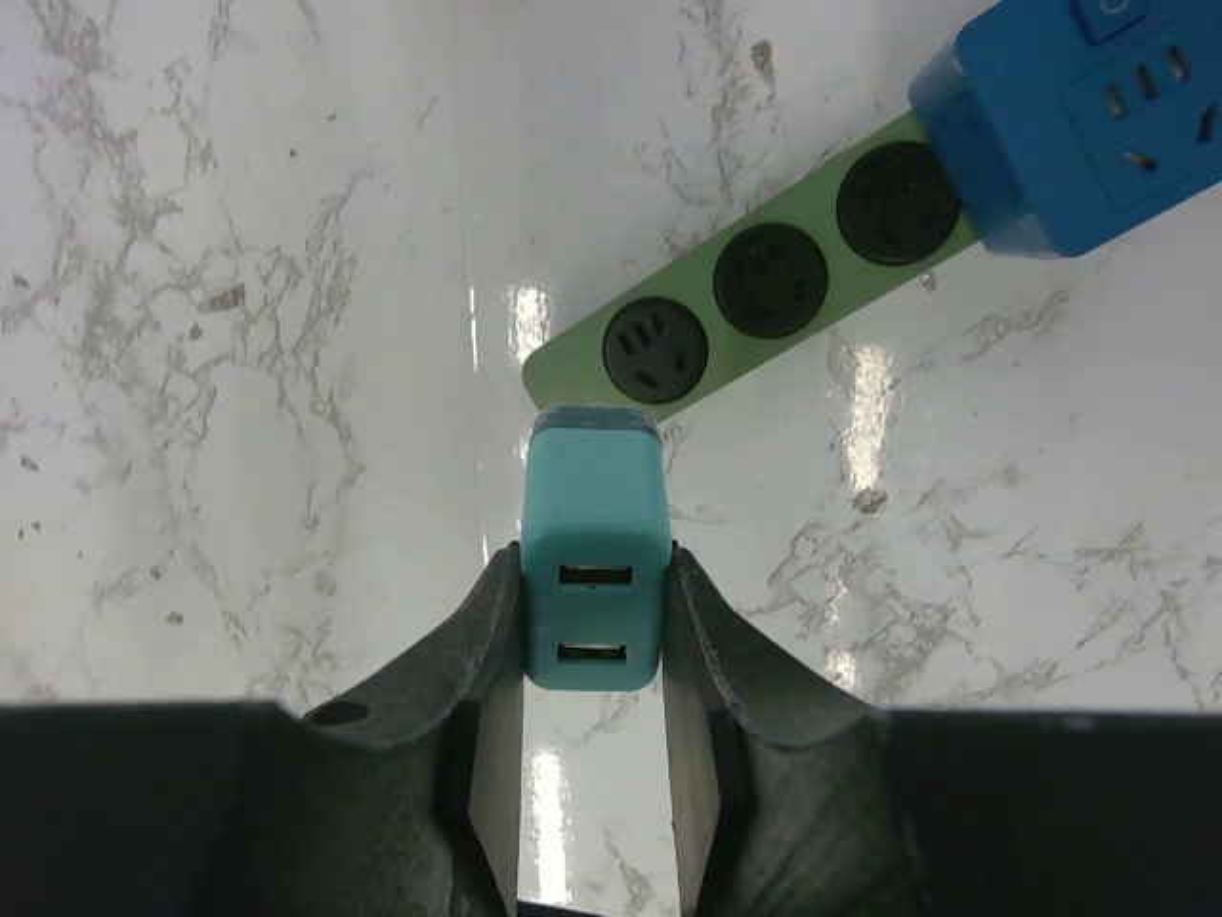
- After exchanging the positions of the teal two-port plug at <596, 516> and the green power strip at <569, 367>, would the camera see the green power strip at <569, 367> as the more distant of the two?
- No.
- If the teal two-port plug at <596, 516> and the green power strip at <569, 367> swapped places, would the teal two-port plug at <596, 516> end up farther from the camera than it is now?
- Yes.
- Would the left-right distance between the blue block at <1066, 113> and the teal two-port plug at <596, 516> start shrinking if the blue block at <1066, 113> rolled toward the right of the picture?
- No.
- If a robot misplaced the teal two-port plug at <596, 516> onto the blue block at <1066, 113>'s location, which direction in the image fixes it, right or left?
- Left.
